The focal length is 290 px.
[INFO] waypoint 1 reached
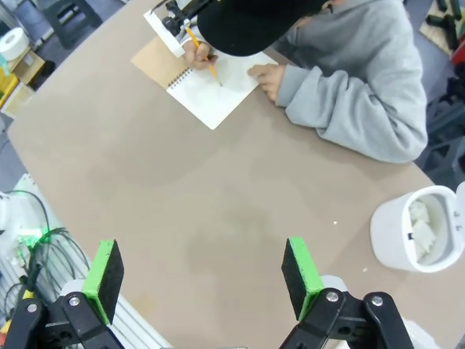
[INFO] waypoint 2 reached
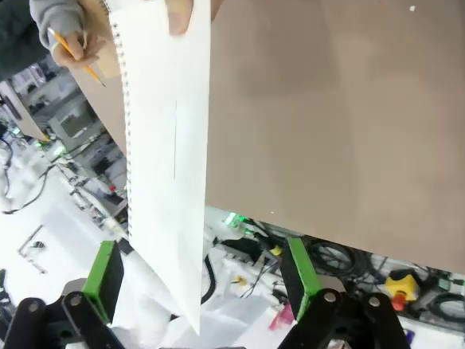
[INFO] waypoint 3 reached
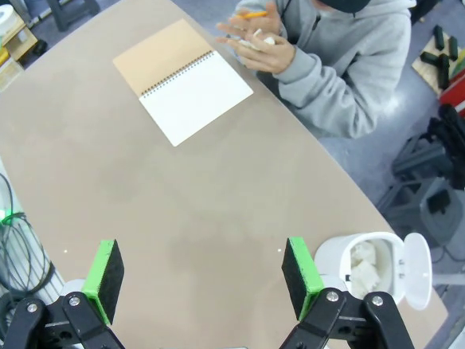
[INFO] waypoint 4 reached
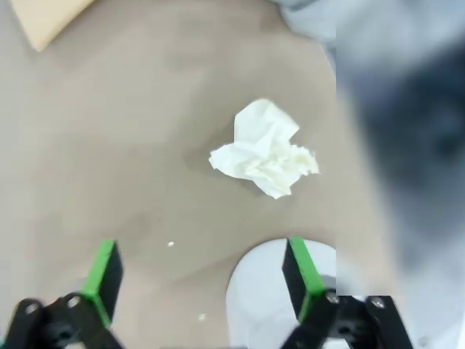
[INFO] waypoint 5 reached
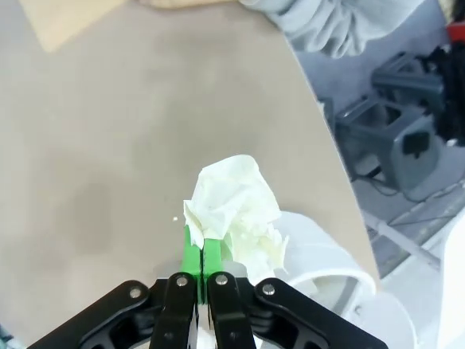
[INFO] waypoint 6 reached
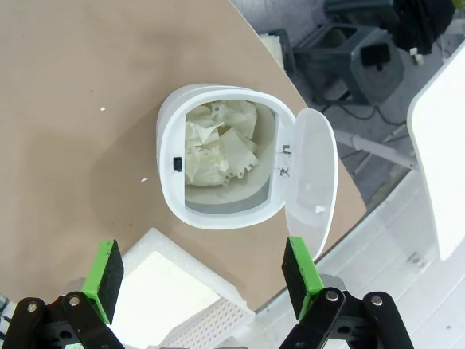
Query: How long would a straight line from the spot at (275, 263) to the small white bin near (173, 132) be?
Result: 34.4 cm.
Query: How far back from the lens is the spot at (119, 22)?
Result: 30.0 cm.
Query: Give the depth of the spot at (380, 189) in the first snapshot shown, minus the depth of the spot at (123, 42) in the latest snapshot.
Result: 20.9 cm.
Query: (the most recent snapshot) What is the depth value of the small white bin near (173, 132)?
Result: 23.9 cm.
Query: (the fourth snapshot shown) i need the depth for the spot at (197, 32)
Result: 21.6 cm.
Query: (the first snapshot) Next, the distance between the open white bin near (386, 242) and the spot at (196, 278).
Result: 34.5 cm.
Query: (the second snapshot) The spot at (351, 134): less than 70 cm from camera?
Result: Yes.
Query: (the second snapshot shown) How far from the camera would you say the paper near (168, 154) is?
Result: 19.7 cm.
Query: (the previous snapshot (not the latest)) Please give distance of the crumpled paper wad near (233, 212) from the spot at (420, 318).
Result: 169.2 cm.
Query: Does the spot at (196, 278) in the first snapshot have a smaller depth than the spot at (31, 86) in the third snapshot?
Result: Yes.
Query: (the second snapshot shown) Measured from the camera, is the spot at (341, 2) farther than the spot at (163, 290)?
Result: No.
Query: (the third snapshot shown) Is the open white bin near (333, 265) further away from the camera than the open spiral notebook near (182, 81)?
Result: No.
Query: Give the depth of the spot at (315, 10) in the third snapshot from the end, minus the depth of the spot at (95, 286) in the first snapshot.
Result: 9.8 cm.
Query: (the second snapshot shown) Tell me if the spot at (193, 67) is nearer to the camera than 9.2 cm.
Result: No.
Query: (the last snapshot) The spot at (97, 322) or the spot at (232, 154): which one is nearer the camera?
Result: The spot at (97, 322).
